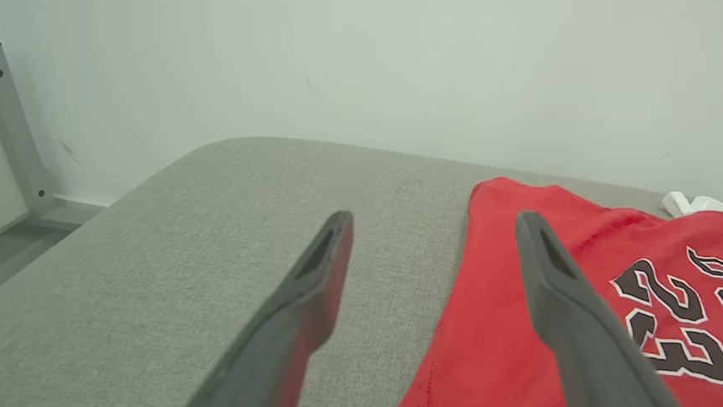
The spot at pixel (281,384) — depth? ~2.8 inches
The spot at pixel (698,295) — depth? ~10.4 inches
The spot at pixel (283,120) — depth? ~27.0 inches
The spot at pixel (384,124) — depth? ~25.6 inches
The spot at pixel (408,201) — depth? ~14.7 inches
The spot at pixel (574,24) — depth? ~20.3 inches
